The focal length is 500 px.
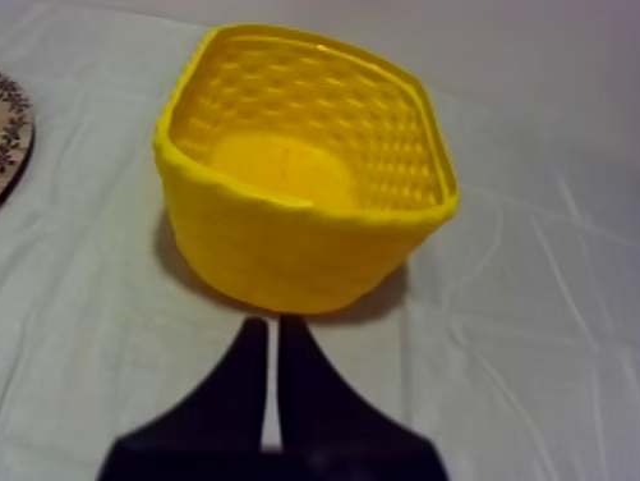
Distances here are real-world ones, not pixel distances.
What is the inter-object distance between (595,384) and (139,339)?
1.160 ft

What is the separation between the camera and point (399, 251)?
10.86 inches

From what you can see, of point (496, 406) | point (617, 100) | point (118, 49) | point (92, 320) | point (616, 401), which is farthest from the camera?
point (617, 100)

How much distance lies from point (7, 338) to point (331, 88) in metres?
0.323

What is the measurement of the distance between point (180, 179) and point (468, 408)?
234 mm

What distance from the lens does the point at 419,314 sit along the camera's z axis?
357 mm

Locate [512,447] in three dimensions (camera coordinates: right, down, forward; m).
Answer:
(0.132, 0.139, 0.298)

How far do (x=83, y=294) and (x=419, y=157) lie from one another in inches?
9.91

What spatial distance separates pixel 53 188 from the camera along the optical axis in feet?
1.104

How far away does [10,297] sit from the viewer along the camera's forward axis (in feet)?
0.877

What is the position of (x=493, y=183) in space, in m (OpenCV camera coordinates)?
(0.188, -0.061, 0.512)

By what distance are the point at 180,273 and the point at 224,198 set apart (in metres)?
0.102

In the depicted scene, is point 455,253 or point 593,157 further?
point 593,157

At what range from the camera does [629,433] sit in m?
0.330

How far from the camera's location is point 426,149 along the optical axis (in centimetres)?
35.1

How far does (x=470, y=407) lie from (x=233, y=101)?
30.7 centimetres

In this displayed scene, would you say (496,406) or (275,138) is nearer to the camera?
(496,406)

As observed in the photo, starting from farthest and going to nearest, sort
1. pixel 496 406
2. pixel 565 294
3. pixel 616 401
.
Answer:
pixel 565 294, pixel 616 401, pixel 496 406

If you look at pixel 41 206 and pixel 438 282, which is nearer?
pixel 41 206

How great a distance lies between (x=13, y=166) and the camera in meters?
0.325

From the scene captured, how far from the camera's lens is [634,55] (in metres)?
0.580

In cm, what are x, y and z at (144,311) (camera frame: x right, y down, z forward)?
(-10.9, 4.4, 29.4)

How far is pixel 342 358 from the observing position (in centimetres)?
31.2
